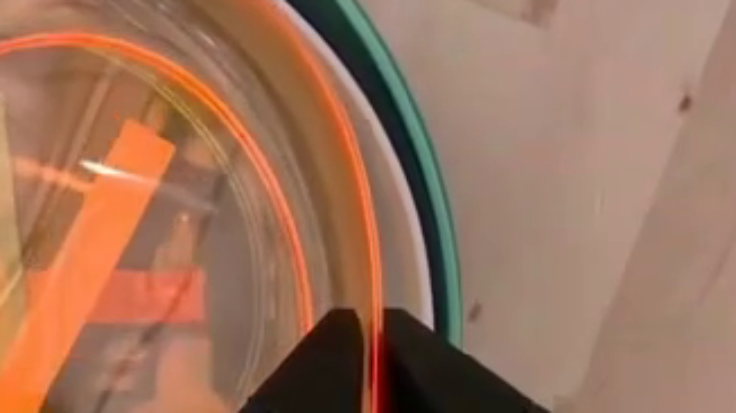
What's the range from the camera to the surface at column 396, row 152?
approximately 0.162 m
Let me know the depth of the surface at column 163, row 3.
approximately 0.157 m
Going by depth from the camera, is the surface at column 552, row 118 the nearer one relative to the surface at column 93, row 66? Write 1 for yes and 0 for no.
0
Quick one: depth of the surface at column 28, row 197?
approximately 0.162 m
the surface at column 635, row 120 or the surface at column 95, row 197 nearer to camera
the surface at column 95, row 197
